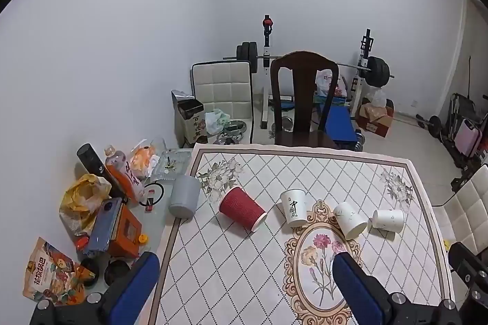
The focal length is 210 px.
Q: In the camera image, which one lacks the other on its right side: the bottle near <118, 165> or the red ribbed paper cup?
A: the red ribbed paper cup
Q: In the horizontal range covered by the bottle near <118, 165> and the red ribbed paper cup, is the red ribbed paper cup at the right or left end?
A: right
